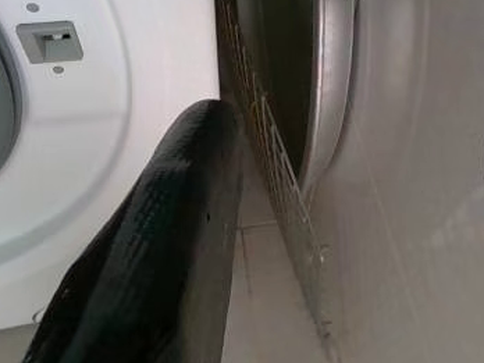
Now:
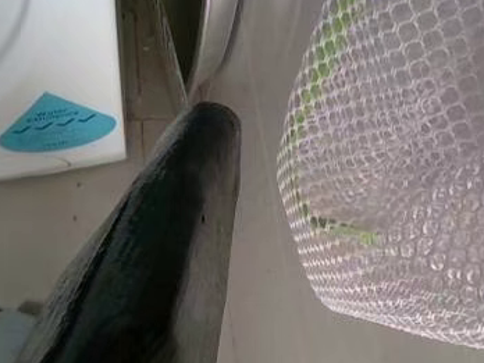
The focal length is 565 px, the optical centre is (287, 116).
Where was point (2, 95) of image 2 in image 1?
[100, 224]
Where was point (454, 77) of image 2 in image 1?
out of view
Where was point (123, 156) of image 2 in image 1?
hidden
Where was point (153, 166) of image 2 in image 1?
on the gripper
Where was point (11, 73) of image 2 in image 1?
[110, 200]
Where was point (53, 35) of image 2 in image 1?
hidden
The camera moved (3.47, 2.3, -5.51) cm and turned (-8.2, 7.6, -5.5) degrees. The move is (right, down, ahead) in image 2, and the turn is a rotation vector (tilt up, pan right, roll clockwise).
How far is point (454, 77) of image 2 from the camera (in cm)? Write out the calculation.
In image 1: out of view, so can't triangulate
Estimated depth ≈ 18.1 cm
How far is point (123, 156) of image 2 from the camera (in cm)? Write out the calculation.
In image 1: hidden, so can't triangulate
Estimated depth ≈ 67.2 cm
